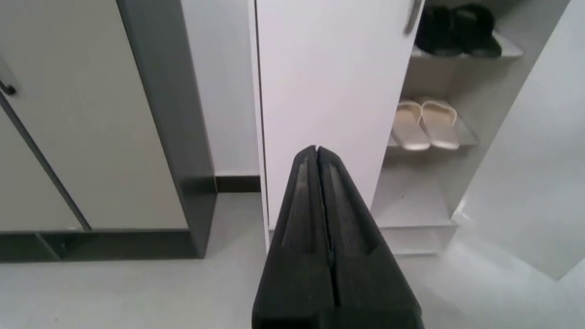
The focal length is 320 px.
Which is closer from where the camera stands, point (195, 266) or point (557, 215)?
point (557, 215)

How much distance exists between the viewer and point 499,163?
0.673 meters

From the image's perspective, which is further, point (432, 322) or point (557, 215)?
point (432, 322)

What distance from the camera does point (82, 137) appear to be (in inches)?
23.85

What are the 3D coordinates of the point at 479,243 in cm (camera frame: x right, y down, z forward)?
(55.7, 23.4, 93.6)

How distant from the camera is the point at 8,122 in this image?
0.578 m

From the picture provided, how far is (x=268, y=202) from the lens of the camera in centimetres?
73.8

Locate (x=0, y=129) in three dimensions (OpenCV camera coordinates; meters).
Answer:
(-0.544, -0.065, 0.586)

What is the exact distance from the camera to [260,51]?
514 mm

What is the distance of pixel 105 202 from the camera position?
0.723 m

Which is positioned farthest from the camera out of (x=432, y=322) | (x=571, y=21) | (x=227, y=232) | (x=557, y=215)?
(x=227, y=232)

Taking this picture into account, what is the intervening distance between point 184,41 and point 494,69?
689 millimetres

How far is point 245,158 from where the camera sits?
1008 mm

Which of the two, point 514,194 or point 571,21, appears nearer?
point 571,21

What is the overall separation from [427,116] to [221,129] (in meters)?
0.560

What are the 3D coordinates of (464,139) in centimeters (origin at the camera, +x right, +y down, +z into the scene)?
(39.5, -5.8, 73.1)

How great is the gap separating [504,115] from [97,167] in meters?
0.836

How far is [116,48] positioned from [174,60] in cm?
17.3

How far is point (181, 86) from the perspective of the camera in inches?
28.38

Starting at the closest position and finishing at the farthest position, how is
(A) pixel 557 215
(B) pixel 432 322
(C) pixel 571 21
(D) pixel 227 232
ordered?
(C) pixel 571 21, (A) pixel 557 215, (B) pixel 432 322, (D) pixel 227 232

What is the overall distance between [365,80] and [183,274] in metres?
0.682

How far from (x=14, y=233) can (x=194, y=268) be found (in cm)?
44.5

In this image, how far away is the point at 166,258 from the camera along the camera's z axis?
0.879m
